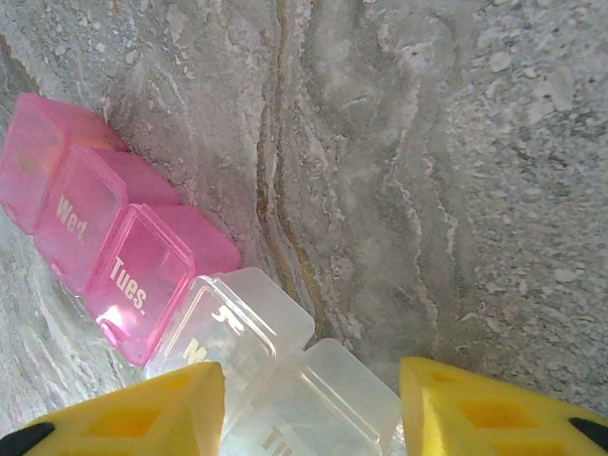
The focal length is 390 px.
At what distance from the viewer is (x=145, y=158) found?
0.130 metres

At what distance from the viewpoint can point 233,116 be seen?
11.2cm

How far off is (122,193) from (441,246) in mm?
82

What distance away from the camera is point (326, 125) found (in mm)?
100

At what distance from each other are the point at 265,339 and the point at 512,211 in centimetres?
6.0

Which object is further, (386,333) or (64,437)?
(386,333)

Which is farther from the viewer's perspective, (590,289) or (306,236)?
(306,236)

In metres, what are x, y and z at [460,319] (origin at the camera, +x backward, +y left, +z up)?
(-0.089, -0.036, -0.021)

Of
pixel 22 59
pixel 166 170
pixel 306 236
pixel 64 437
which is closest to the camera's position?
pixel 64 437

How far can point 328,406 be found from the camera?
8.3 centimetres

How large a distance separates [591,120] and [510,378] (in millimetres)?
56

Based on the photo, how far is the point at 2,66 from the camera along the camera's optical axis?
16.3cm

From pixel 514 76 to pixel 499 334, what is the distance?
0.180 feet

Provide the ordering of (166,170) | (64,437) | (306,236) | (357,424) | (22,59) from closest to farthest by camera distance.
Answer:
(64,437), (357,424), (306,236), (166,170), (22,59)

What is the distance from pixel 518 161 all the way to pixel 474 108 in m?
0.015

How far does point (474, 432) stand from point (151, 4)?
0.463 ft

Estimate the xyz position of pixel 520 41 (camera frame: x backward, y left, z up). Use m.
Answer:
(-0.079, -0.044, 0.038)

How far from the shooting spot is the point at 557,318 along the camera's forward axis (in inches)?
3.15

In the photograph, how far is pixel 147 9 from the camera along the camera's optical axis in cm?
12.4

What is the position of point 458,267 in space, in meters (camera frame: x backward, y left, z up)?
(-0.088, -0.035, -0.009)

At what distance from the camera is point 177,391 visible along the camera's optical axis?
7.5cm

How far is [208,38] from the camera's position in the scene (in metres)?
0.114

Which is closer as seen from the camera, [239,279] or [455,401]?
[455,401]
